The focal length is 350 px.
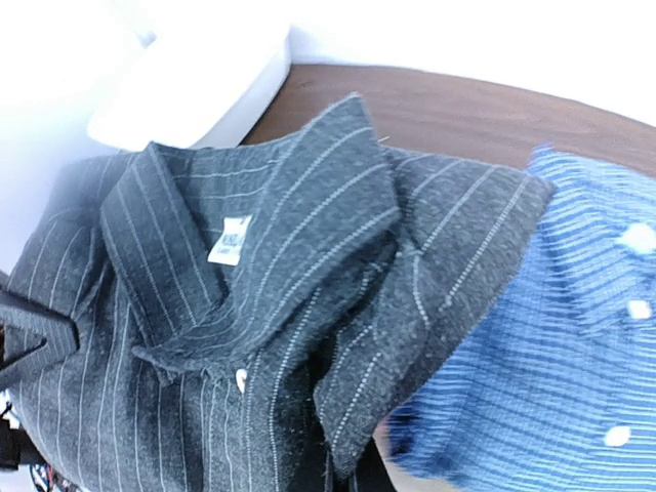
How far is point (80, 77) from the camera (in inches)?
19.19

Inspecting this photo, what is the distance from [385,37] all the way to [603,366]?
470 millimetres

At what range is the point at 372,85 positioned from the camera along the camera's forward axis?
44.1 centimetres

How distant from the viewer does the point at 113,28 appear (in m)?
0.511

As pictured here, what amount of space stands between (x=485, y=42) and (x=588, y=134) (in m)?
0.177

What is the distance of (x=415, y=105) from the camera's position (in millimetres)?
409

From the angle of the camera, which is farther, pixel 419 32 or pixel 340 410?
pixel 419 32

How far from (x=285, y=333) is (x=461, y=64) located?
0.472 m

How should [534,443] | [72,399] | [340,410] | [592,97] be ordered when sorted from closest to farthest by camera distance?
[340,410], [72,399], [534,443], [592,97]

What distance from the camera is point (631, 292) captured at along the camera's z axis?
0.141 m

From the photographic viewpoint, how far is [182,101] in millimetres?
545

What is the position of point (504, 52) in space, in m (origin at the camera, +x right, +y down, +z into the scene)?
(0.225, -0.251, 0.371)

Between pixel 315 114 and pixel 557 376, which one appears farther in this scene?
pixel 315 114

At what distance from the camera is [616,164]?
309 millimetres

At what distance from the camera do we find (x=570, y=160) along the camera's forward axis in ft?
0.636

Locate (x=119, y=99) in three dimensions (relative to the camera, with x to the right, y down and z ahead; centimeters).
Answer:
(-41.0, -27.6, 54.1)

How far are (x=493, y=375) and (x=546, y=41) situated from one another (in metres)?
0.402

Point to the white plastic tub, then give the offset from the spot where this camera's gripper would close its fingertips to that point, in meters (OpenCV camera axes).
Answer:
(195, 82), offset (-0.255, -0.351, 0.465)
